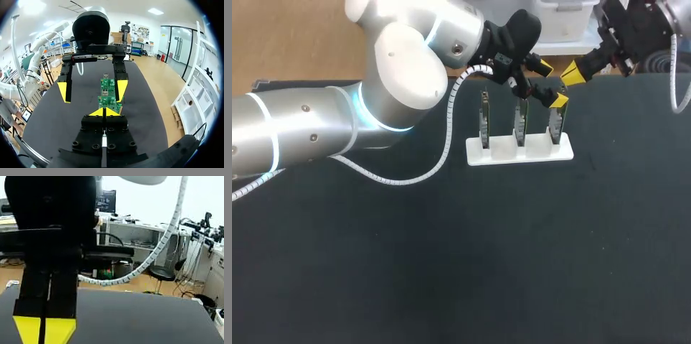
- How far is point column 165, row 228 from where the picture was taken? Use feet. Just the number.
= 8.1
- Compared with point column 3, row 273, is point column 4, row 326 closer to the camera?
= yes
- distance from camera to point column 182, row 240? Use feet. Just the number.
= 8.1
